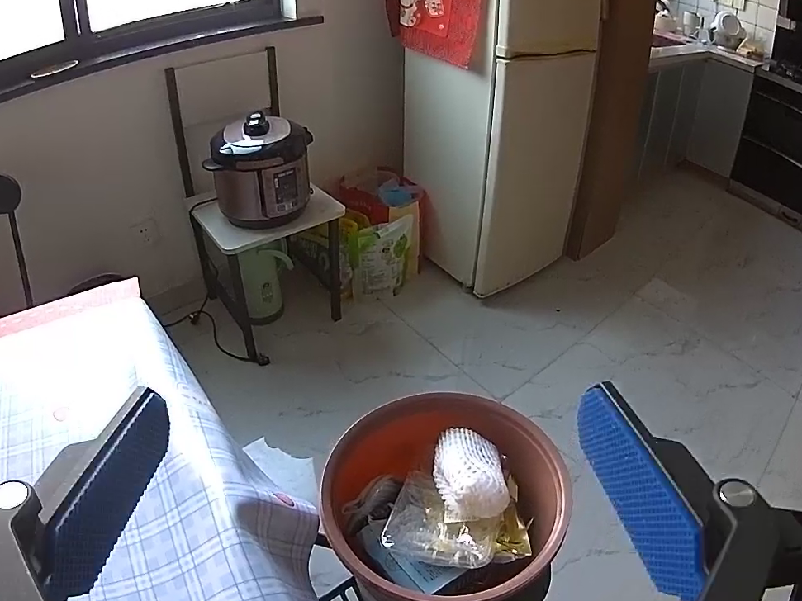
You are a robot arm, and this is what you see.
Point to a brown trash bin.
column 447, row 582
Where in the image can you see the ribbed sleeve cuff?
There isn't a ribbed sleeve cuff in this view.
